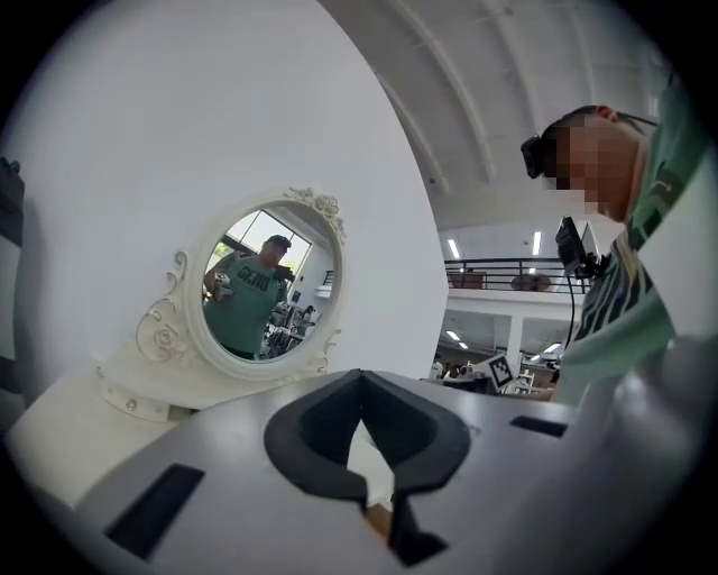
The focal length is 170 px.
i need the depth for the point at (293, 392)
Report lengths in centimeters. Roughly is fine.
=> 8 centimeters or so.
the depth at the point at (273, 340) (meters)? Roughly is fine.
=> Around 0.55 meters.
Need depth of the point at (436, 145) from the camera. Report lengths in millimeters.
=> Around 3775 millimeters.
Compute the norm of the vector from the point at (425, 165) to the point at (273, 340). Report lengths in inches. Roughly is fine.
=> That's roughly 229 inches.
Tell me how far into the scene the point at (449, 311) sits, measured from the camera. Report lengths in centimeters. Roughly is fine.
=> It's about 362 centimeters away.
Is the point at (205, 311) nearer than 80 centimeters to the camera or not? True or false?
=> true
